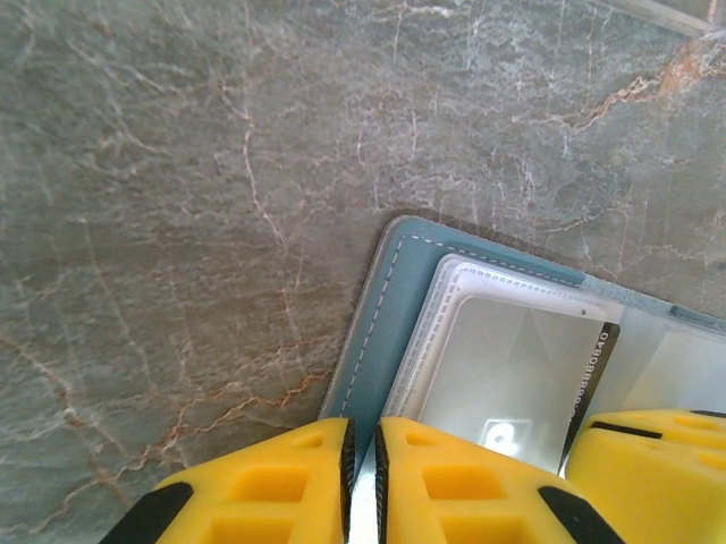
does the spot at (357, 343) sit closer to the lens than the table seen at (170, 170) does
No.
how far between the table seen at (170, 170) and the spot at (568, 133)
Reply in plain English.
Measured in 3D, the distance from the table seen at (170, 170) to the spot at (568, 133) is 8.3 centimeters.
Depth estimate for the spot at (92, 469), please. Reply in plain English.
Judging by eye, the spot at (92, 469) is 7.6 centimeters from the camera.
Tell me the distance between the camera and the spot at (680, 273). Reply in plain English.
The camera is separated from the spot at (680, 273) by 13.6 centimeters.
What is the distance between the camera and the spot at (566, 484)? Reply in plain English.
Judging by eye, the spot at (566, 484) is 6.4 centimeters from the camera.
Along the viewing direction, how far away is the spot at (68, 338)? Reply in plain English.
The range from the camera to the spot at (68, 338) is 6.8 centimeters.
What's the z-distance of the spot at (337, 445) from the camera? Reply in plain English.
The camera sees the spot at (337, 445) at a depth of 7.6 centimeters.
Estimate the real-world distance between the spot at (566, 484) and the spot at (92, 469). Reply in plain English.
The actual distance between the spot at (566, 484) and the spot at (92, 469) is close to 7.7 centimeters.
